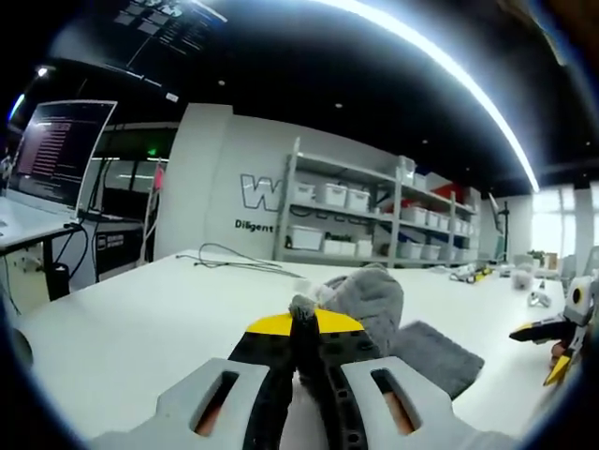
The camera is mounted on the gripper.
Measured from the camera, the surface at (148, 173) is 262 cm away.
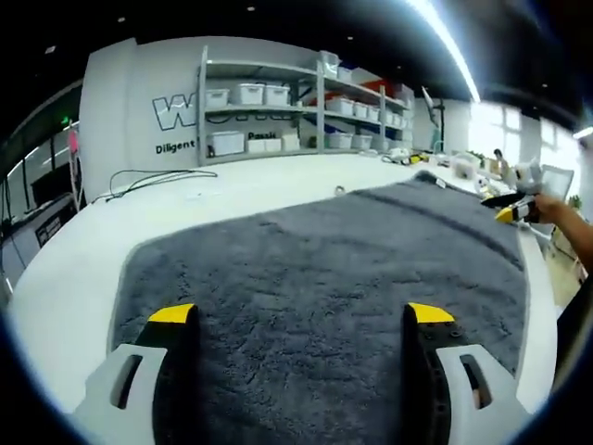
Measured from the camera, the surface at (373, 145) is 336 cm away.
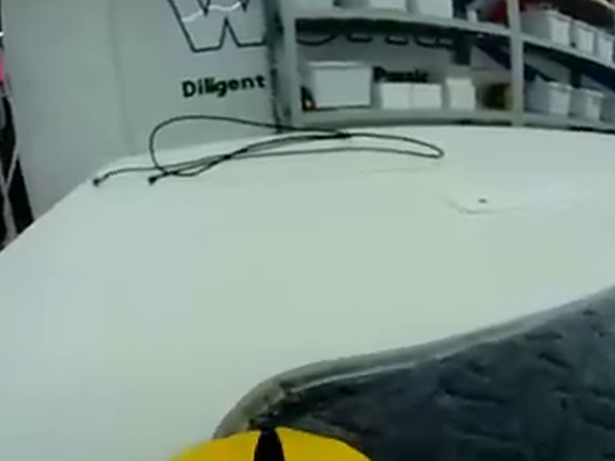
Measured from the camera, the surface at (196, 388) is 15 cm away.
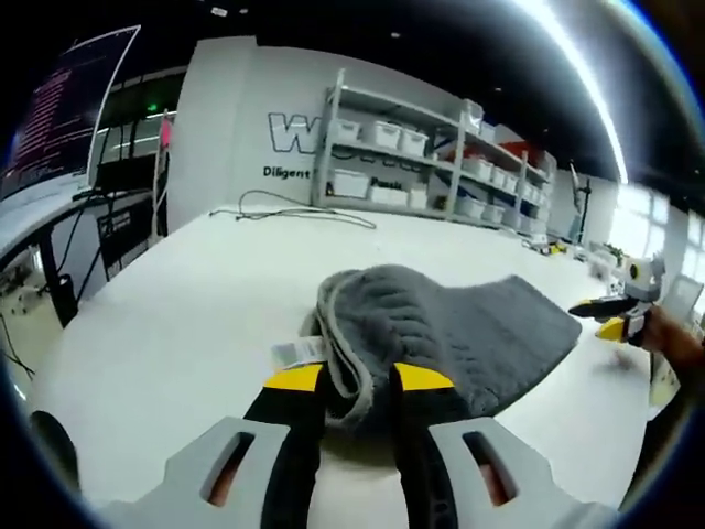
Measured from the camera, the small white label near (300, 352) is 18 cm away.
